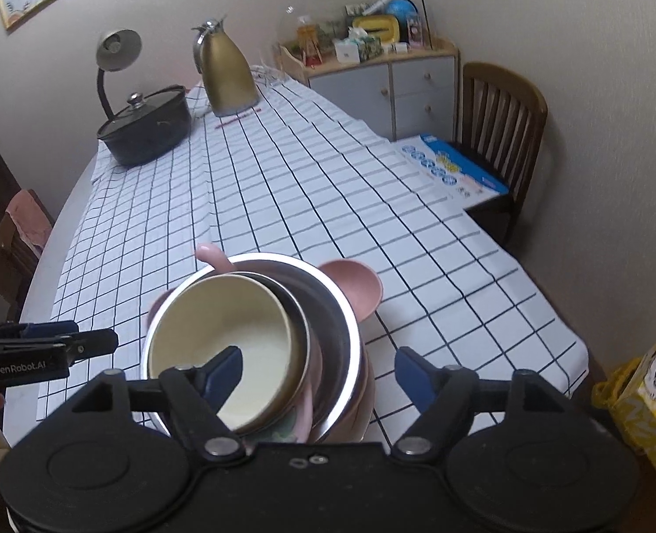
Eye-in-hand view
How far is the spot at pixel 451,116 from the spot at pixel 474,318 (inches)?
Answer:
It's about 44.7 in.
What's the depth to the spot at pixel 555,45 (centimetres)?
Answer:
It's roughly 57.4 cm from the lens.
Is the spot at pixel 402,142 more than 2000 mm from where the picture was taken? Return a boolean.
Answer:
false
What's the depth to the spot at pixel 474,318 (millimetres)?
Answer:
Estimated at 315 mm.
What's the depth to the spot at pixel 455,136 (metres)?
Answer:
Approximately 1.237 m.
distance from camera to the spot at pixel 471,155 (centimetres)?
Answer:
Close to 104.7 cm.
